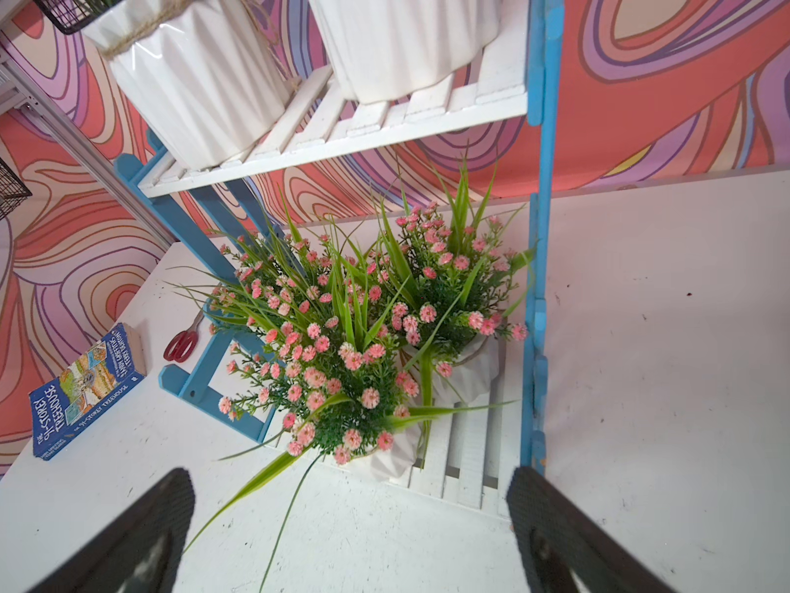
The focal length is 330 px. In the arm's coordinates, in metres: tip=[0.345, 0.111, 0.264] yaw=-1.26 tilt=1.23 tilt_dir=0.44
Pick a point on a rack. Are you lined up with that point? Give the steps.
Rack: pixel (513, 89)
Spot straight below the gripper: (463, 577)
Gap right in the image ~ 0.081 m
Gap up in the image ~ 0.123 m
Image right, in the arm's axes = (cos(yaw), sin(yaw)) = (cos(-1.26), sin(-1.26)) = (0.306, -0.952)
Image up, in the arm's axes = (-sin(yaw), cos(yaw)) = (0.952, 0.306)
Move = gap right * image right + gap up * image up = 0.081 * (0.306, -0.952) + 0.123 * (0.952, 0.306) = (0.142, -0.039) m
Goal = tip + move = (0.345, 0.111) + (0.142, -0.039) = (0.487, 0.072) m
Length of the move = sqrt(0.142**2 + (-0.039)**2) = 0.147 m
Lined up (within 0.02 m)? 0.147 >= 0.02, so no
